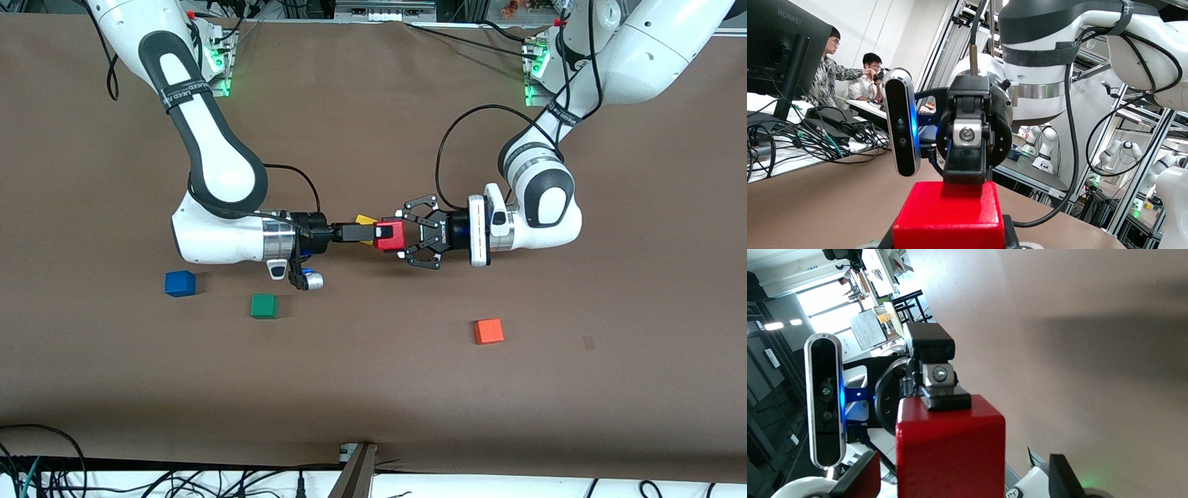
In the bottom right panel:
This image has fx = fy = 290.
Q1. What two moves in the plane at right angles to the fingers would put the TCP in line with the block seen at (948, 466)? Round it.
A1. left: 1 centimetre, then down: 0 centimetres

Q2. In this picture, how far from the camera is the block seen at (948, 466)?
A: 16 centimetres
B: 7 centimetres
C: 3 centimetres
A2. A: 16 centimetres

